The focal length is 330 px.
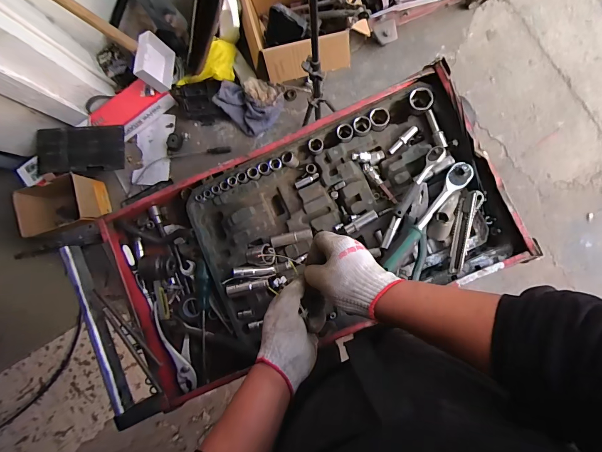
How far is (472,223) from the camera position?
1.970 feet

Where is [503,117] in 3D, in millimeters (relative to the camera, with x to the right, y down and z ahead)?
(813, -434, 1342)

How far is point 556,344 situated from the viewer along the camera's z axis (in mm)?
281

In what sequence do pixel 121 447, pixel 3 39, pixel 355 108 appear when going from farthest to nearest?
pixel 121 447 → pixel 3 39 → pixel 355 108

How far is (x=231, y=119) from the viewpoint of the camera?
4.551 feet

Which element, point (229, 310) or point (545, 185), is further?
point (545, 185)

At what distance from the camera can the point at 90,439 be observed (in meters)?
1.354

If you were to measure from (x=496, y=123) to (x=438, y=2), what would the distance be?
1.715 ft

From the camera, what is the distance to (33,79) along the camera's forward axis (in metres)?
1.125

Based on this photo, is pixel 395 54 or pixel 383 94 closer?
pixel 383 94

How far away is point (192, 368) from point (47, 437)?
122.3cm

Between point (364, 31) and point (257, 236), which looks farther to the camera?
point (364, 31)

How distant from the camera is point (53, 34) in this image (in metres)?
1.218

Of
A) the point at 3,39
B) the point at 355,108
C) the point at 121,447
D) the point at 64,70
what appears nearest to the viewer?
the point at 355,108

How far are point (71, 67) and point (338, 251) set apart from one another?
53.39 inches

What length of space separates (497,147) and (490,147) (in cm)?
2.4

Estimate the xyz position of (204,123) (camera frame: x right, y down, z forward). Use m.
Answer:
(-0.411, -0.438, 1.430)

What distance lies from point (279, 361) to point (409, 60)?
1383 millimetres

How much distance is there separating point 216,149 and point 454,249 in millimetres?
1092

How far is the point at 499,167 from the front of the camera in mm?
1351

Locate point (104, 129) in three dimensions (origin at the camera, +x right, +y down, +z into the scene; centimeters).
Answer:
(-75.1, -36.7, 127.7)

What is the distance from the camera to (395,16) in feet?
4.308

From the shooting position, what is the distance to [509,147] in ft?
4.379
